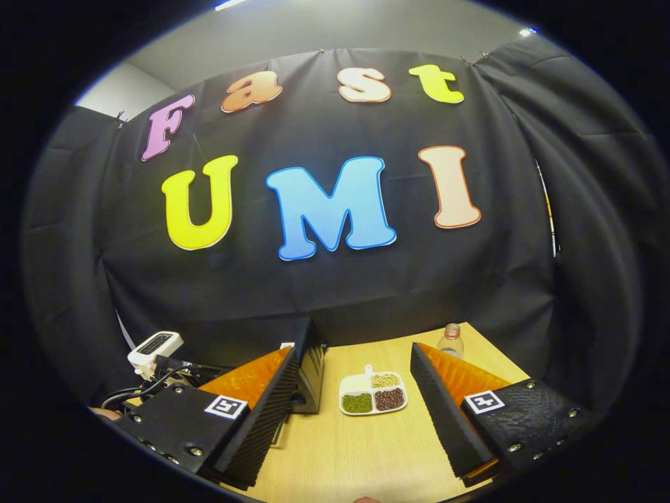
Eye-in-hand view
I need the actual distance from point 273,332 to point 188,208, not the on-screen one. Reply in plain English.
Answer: About 0.488 metres apart.
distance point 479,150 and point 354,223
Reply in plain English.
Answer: It's about 0.471 metres.
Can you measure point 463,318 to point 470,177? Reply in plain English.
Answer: Roughly 0.506 metres in a straight line.
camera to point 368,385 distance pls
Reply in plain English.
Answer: 0.435 metres or so.
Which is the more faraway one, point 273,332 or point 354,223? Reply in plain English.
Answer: Point 354,223 is the farther one.
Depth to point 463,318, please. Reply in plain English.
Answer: The camera is 0.615 metres from point 463,318.
